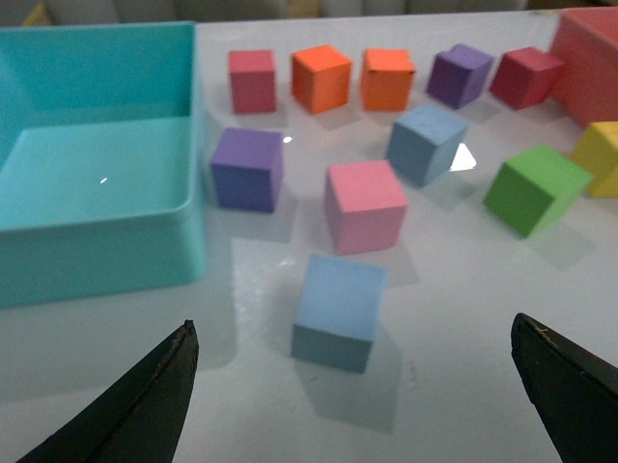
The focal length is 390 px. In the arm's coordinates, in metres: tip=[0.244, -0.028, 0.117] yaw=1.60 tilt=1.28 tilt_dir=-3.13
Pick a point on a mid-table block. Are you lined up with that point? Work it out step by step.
Mid-table block: pixel (426, 143)
Going straight down, the gripper lands: below the image
Error right in the image ≈ 0.119 m
Error up in the image ≈ 0.289 m
Image right, in the arm's axes = (cos(yaw), sin(yaw)) = (cos(1.60), sin(1.60)) = (-0.029, 1.000)
Image up, in the arm's axes = (-sin(yaw), cos(yaw)) = (-1.000, -0.029)
Move = error right × image right + error up × image up = 0.119 × (-0.029, 1.000) + 0.289 × (-1.000, -0.029) = (-0.292, 0.111) m
Goal = tip + move = (0.244, -0.028) + (-0.292, 0.111) = (-0.048, 0.083) m
Distance to move = √((-0.292)² + 0.111²) = 0.312 m
Lined up (within 0.02 m)? 0.312 ≥ 0.02, so no
